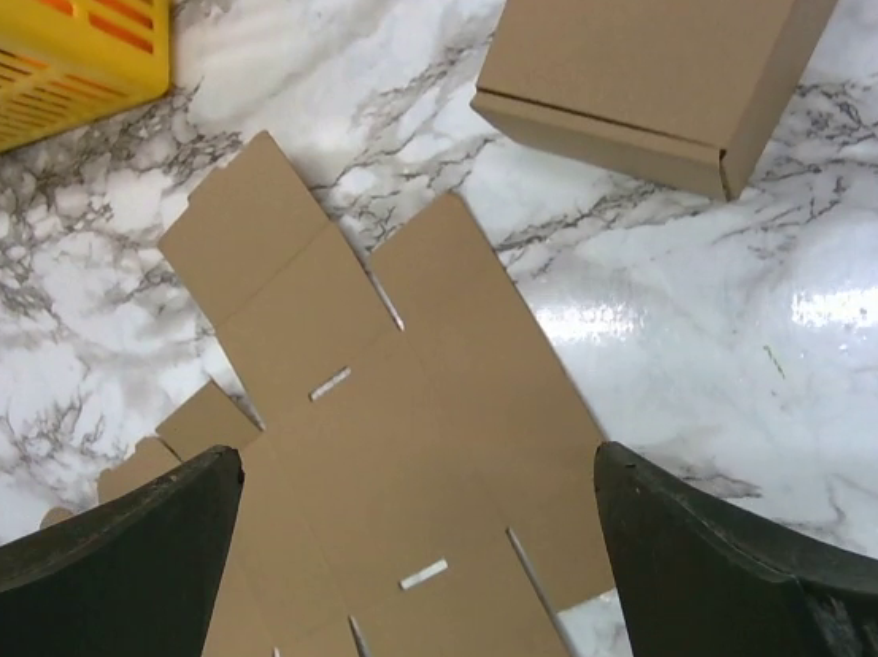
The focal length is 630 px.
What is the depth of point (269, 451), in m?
0.34
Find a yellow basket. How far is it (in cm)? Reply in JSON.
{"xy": [27, 65], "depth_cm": 31.6}
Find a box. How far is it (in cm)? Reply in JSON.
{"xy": [666, 86], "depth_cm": 19.2}
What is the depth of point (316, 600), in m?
0.33
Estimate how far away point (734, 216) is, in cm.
23.0
